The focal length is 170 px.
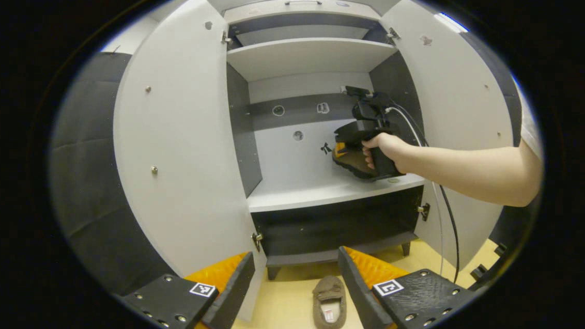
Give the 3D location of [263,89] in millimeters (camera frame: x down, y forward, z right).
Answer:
(-321, 552, -106)

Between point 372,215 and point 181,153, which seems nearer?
point 181,153

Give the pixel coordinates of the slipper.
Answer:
[353, 161]

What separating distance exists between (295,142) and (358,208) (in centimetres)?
37.1

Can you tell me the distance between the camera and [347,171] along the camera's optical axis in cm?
59.7

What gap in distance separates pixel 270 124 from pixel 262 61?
25.7 centimetres

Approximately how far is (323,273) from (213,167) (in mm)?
465

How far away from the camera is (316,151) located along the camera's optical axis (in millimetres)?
588

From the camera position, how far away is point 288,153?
590 millimetres

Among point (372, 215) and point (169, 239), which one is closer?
point (169, 239)

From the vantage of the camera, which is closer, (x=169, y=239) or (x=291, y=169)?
(x=169, y=239)

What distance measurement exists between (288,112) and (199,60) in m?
0.40

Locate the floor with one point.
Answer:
(280, 313)

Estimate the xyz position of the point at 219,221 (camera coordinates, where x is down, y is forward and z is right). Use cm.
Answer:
(10.0, 22.5, -11.3)

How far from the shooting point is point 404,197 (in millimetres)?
434

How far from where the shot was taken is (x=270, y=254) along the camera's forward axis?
0.40m

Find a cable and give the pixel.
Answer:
[450,213]

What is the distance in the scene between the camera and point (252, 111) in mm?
566

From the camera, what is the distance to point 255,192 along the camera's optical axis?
1.466ft

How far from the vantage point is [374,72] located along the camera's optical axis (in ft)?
1.64
